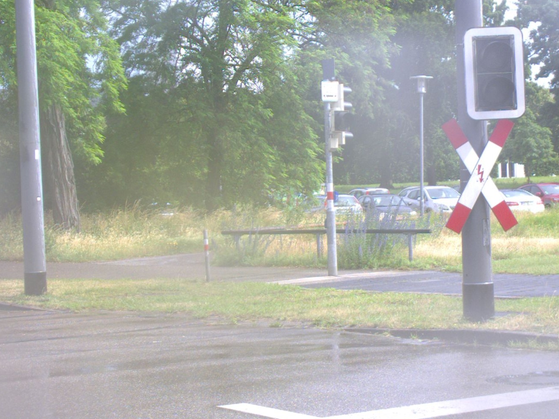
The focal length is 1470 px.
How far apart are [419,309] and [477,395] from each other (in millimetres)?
7771

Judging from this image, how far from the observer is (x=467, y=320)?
1666 centimetres

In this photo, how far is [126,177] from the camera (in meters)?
45.8

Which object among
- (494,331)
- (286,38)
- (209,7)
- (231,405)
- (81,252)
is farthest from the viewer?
(209,7)

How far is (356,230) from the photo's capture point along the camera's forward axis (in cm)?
2913

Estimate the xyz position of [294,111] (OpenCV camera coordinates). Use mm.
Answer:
(453, -2914, 44197)

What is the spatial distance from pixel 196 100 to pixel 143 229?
1046 cm

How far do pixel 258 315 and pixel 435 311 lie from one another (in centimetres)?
221

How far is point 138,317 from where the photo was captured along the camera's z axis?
19.4 m

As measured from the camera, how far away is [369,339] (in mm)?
16392

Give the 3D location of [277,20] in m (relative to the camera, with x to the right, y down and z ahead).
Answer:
(-0.05, -5.22, 41.02)

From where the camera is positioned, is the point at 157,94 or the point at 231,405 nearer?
the point at 231,405

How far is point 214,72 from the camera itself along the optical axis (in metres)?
46.8

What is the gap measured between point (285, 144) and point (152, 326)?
26.1 m

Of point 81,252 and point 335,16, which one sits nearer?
point 81,252

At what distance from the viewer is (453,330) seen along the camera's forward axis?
15572 mm

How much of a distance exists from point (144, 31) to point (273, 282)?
19248 millimetres

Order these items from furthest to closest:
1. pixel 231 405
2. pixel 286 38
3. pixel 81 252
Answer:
pixel 286 38 > pixel 81 252 > pixel 231 405

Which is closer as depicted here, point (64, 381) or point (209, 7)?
point (64, 381)

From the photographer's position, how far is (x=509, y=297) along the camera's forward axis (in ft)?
68.7

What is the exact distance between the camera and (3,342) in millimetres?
16187

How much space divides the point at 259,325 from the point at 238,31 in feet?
86.2

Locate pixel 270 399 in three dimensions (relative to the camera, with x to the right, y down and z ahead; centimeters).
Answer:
(-6, 142, 1106)
